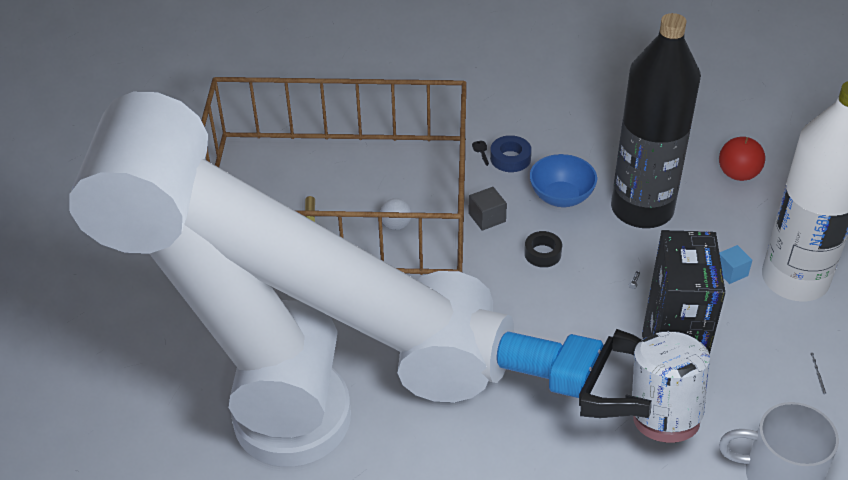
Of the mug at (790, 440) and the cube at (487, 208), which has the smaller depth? Going with the mug.
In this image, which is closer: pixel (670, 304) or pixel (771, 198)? Pretty sure it's pixel (670, 304).
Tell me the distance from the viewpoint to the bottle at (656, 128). Estimated at 147 cm.
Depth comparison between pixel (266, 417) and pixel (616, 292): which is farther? I think pixel (616, 292).
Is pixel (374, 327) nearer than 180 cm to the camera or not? Yes.
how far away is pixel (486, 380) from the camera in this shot Maybe 134 cm.
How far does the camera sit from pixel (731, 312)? The depth is 149 cm.
